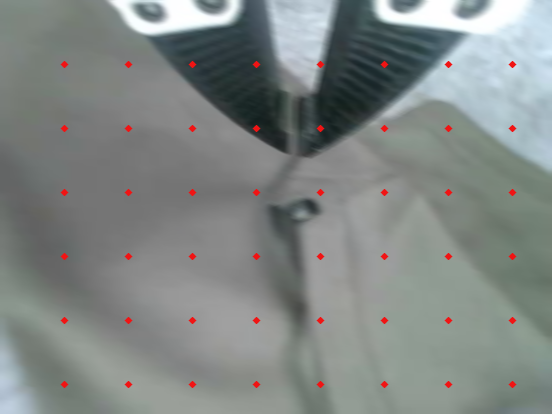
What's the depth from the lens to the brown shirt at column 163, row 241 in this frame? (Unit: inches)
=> 5.5
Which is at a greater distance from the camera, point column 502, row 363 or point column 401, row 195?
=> point column 401, row 195
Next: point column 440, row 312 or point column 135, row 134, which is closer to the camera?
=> point column 440, row 312
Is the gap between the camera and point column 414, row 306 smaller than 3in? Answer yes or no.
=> no
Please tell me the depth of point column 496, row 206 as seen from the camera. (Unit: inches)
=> 5.9
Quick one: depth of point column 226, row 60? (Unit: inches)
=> 3.5
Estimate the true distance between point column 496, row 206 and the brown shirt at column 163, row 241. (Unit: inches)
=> 5.0
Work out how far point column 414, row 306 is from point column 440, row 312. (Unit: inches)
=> 0.3
